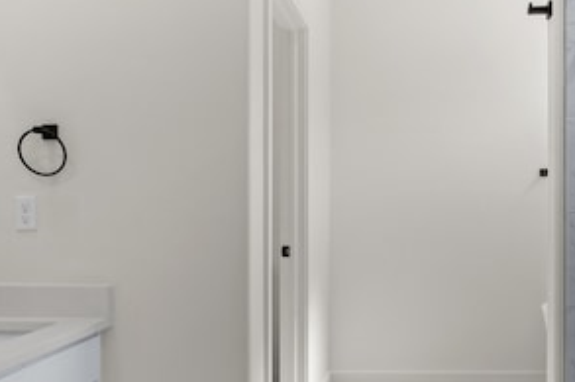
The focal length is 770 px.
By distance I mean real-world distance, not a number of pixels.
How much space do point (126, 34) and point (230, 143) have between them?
48 cm

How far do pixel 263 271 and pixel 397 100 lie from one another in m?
2.33

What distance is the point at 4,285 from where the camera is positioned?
2593 mm

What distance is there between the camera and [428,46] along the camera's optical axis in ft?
15.5

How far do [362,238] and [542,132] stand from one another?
1.30 meters

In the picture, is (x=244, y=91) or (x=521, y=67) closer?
(x=244, y=91)

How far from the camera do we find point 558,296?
236 centimetres

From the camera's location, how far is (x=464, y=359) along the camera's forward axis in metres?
4.65

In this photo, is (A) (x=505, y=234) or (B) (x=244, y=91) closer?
(B) (x=244, y=91)

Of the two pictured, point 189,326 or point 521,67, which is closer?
point 189,326

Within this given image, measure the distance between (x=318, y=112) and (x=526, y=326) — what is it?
1.84 m

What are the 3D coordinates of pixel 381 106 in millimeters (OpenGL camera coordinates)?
(592, 525, -4761)

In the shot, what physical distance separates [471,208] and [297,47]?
1.58m

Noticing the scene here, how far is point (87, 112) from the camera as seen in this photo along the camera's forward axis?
2556mm

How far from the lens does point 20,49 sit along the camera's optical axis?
8.51ft

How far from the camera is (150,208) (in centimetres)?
252

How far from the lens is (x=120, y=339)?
253cm

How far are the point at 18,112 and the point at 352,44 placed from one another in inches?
103

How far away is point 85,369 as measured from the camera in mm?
2406

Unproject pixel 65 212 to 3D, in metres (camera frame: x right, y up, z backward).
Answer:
(-0.69, -0.07, -2.56)

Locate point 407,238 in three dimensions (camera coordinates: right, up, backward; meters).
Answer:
(0.75, -0.29, -4.73)
